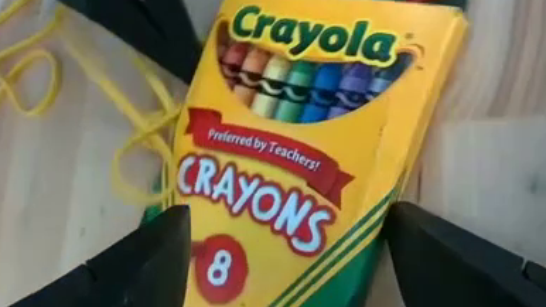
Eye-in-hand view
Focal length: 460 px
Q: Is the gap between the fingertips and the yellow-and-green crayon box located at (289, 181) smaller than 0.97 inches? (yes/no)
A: yes
